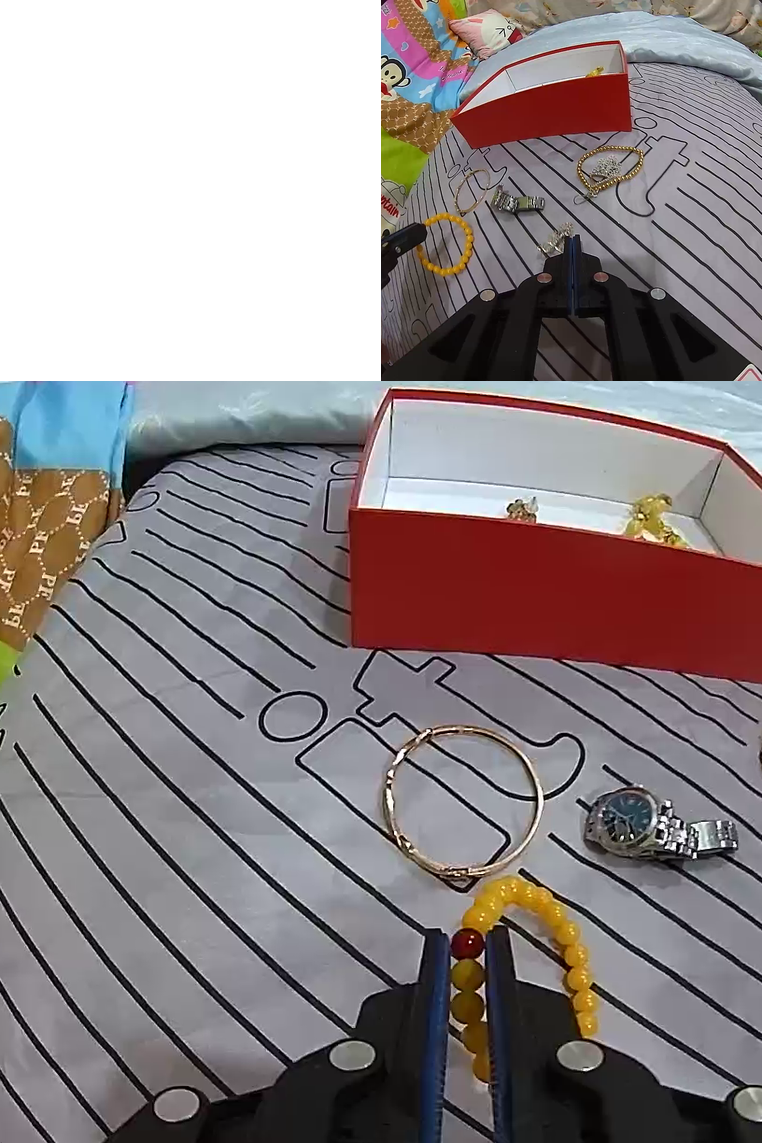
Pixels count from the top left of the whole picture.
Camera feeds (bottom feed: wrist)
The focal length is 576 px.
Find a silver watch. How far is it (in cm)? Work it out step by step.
Location: (638, 827)
Edge pixels: (655, 860), (667, 801)
Size in pixels = √((667 − 655)² + (860 − 801)²) = 60 px
True size ≈ 2.0 cm
Depth = focal length × true size / size in pixels = 576 × 2.0 / 60 = 19.2 cm
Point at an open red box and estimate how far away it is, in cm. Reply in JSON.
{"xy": [585, 599], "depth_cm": 21.4}
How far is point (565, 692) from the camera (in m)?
0.231
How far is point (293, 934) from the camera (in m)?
0.162
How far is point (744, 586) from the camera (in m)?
0.204
